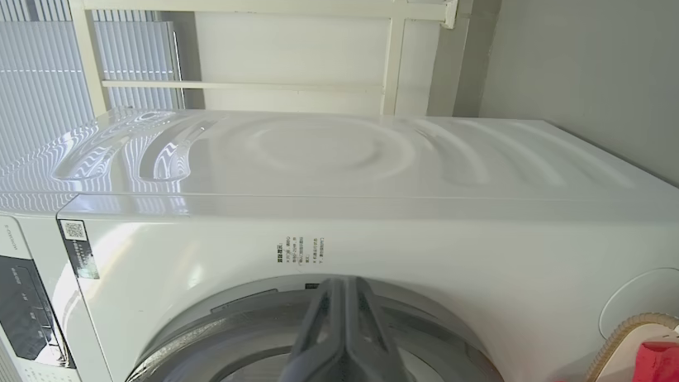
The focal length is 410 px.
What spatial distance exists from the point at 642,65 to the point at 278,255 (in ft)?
1.74

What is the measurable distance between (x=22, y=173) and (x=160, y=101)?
675 mm

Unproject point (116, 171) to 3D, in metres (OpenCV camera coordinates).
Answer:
(-0.256, -0.022, 0.461)

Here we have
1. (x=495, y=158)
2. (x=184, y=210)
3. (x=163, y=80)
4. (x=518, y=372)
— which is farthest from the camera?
(x=163, y=80)

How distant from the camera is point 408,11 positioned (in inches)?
38.83

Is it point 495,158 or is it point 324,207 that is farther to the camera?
point 495,158

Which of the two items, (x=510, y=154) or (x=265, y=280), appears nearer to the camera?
(x=265, y=280)

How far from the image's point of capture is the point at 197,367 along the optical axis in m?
0.40

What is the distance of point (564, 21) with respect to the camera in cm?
69.5

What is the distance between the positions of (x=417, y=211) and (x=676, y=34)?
395 millimetres

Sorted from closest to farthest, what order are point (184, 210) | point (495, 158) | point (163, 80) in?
point (184, 210)
point (495, 158)
point (163, 80)

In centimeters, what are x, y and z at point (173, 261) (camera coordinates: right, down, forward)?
(-15.7, 6.7, 37.3)

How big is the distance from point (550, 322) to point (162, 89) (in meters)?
1.02

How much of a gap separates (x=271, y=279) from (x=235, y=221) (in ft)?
0.22

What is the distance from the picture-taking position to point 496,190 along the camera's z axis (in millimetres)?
449

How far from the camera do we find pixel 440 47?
41.79 inches

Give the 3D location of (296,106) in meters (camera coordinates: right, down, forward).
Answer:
(-0.117, -0.226, 1.108)

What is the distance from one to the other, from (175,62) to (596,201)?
0.98 meters

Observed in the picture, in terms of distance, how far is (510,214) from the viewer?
15.57 inches

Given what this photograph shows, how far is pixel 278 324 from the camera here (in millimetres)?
370

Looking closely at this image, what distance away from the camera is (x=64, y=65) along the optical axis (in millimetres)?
1035

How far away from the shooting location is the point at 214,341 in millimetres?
372

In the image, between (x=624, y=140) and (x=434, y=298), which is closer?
(x=434, y=298)
